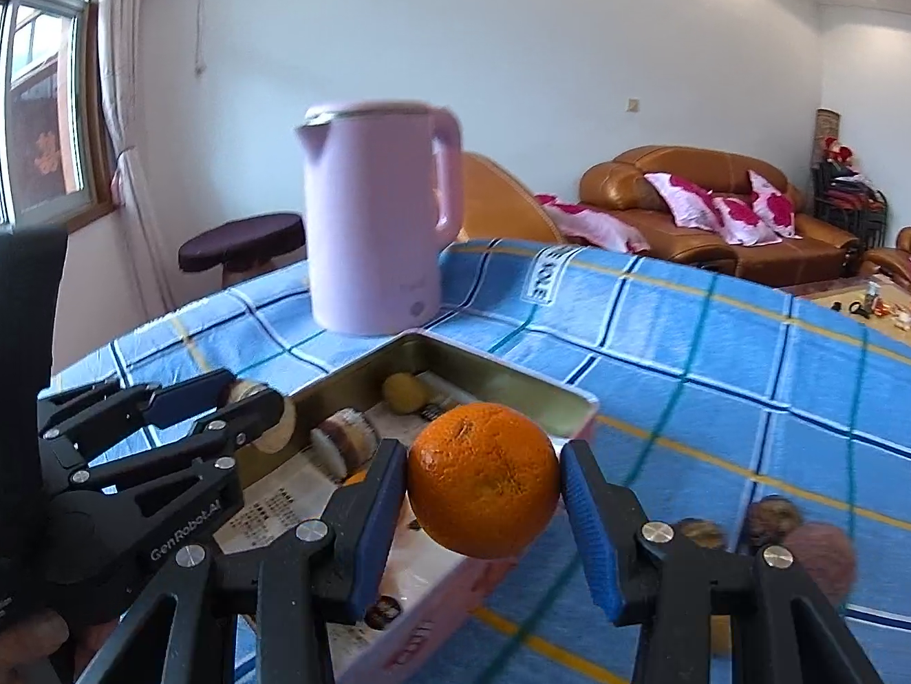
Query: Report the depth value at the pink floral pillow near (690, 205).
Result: Around 1.892 m.
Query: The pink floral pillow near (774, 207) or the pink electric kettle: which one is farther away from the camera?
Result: The pink floral pillow is the more distant one.
